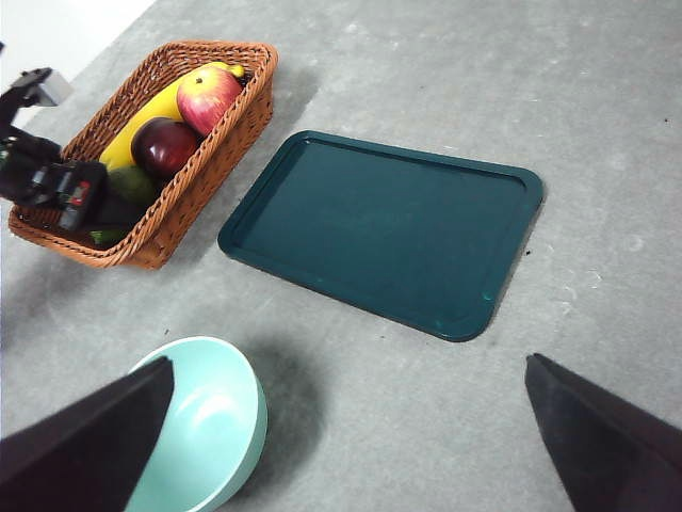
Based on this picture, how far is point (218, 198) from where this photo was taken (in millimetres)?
502

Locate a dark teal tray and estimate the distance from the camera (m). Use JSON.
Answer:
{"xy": [384, 229], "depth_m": 0.414}

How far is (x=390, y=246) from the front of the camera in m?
0.40

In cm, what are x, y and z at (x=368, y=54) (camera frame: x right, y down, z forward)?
(2.2, -23.4, 56.6)

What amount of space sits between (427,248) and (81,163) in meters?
0.30

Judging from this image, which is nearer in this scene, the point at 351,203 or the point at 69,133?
the point at 351,203

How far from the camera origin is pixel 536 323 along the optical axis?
0.34m

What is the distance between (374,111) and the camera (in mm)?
506

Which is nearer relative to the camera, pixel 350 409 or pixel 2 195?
pixel 350 409

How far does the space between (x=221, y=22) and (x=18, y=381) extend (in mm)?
543

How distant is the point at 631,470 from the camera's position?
83mm

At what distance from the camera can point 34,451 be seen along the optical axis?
7.8 centimetres

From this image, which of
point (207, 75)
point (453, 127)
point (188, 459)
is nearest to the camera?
point (188, 459)

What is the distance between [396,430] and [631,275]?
194mm

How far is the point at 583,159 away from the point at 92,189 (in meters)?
0.41

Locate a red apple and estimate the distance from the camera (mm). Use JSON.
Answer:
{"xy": [208, 96], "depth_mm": 481}

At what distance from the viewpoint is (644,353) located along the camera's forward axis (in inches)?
12.05

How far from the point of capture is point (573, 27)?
0.49 m

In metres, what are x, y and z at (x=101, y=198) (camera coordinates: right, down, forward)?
(-0.214, -0.048, 0.418)
